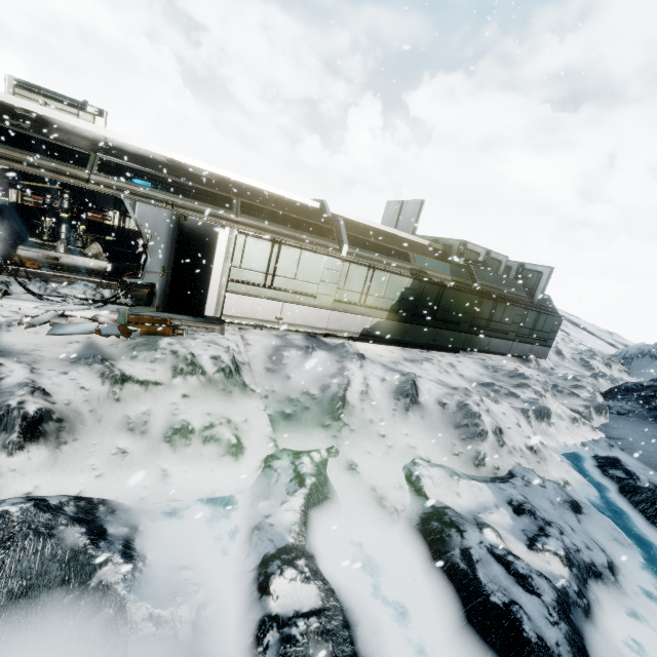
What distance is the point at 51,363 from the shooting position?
579 centimetres

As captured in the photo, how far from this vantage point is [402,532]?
5.34 metres

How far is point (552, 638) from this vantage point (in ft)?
12.8

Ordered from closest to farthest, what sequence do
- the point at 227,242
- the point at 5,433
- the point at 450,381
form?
1. the point at 5,433
2. the point at 227,242
3. the point at 450,381

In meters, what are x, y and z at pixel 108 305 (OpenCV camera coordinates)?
(-5.68, -0.60, 8.48)

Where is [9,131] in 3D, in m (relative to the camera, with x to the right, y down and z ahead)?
(-10.29, -6.35, 10.61)

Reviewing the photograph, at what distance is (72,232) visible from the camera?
567 inches

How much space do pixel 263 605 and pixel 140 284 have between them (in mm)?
12786

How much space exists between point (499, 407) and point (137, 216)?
11.0 metres

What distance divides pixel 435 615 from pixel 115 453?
499 cm

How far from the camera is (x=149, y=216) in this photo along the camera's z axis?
791 cm

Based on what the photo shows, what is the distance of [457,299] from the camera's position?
14.1 metres

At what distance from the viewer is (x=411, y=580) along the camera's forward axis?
4.70m

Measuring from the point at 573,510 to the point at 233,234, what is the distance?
10555 mm

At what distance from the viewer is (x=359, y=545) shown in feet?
16.4

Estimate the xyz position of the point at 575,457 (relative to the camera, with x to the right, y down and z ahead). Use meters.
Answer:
(7.76, 4.05, 10.32)

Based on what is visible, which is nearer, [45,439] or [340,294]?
[45,439]

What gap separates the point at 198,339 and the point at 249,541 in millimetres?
4805

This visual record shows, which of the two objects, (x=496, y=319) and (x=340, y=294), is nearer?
(x=340, y=294)

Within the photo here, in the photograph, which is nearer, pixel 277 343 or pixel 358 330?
pixel 277 343

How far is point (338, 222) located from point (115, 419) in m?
9.23

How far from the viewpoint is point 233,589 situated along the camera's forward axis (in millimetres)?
3924

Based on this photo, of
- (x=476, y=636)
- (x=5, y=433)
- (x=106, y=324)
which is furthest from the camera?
(x=106, y=324)
